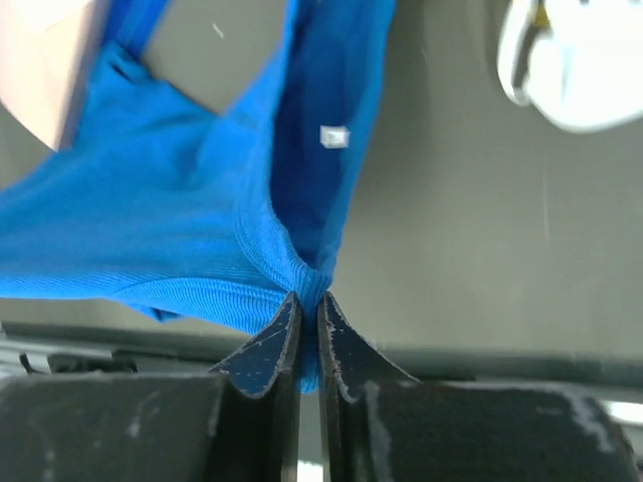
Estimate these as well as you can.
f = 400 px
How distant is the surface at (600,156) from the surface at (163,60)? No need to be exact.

38 centimeters

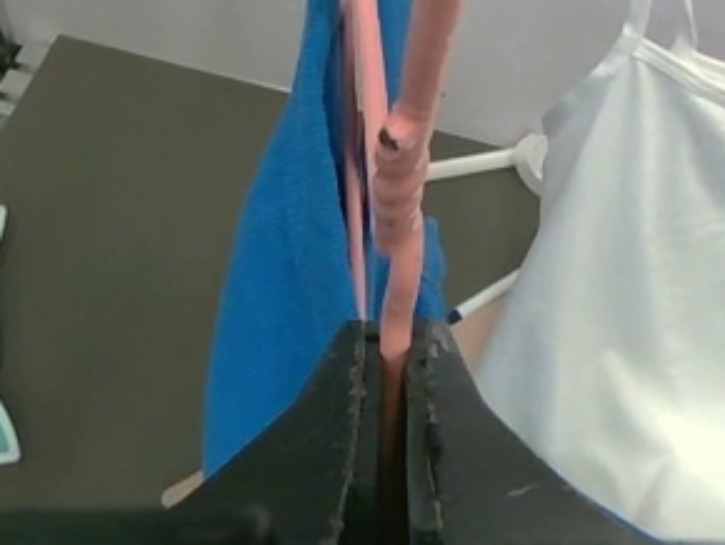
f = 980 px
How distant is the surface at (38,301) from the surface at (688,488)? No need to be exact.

41 centimeters

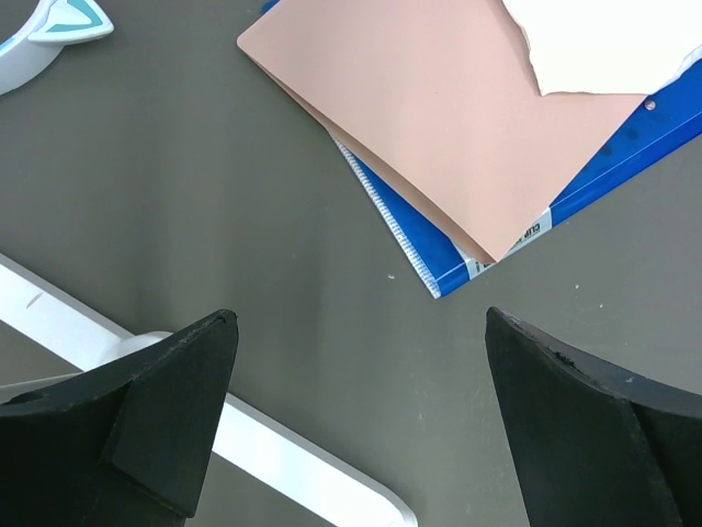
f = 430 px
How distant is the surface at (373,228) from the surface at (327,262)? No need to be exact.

4 centimeters

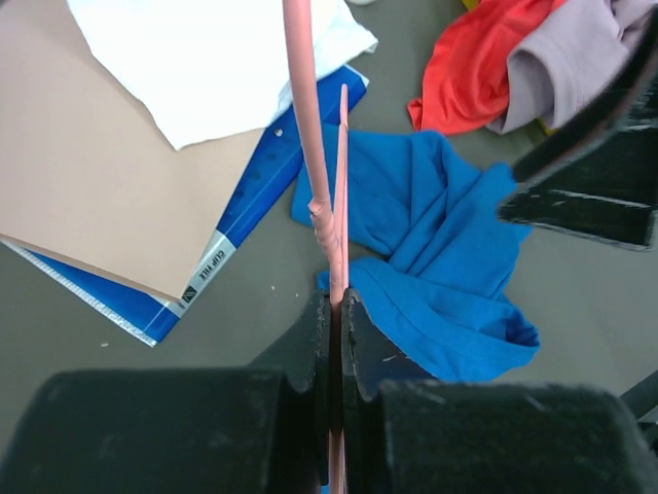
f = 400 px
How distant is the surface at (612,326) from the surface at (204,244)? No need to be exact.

43 centimeters

